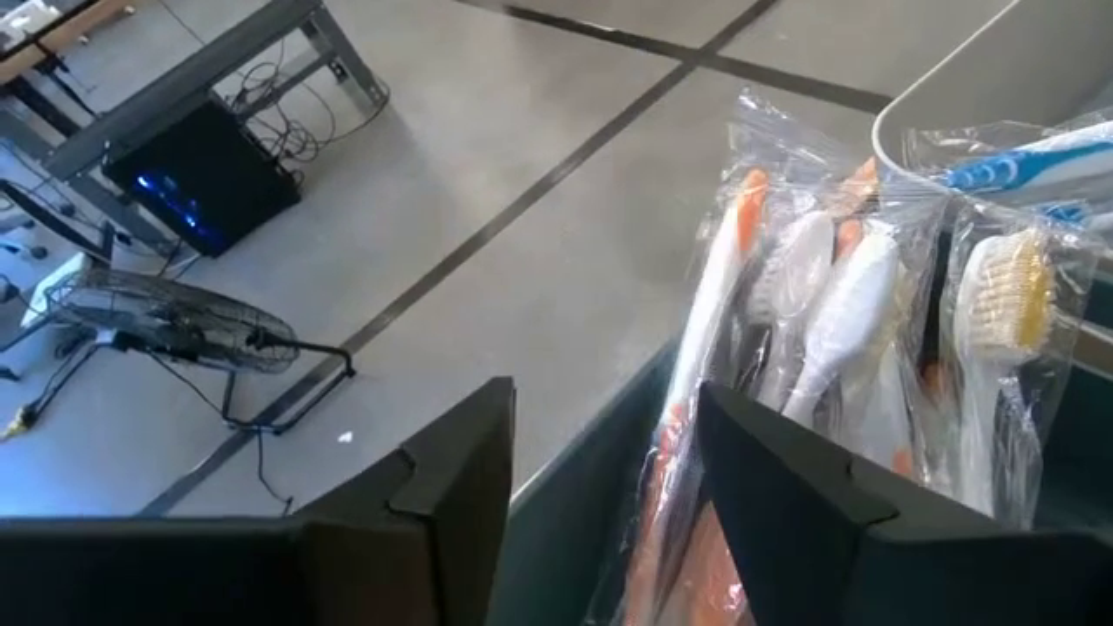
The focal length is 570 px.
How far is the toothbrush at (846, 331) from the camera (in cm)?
11.8
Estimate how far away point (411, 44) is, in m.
3.060
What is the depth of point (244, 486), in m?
1.490
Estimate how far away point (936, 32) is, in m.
1.593
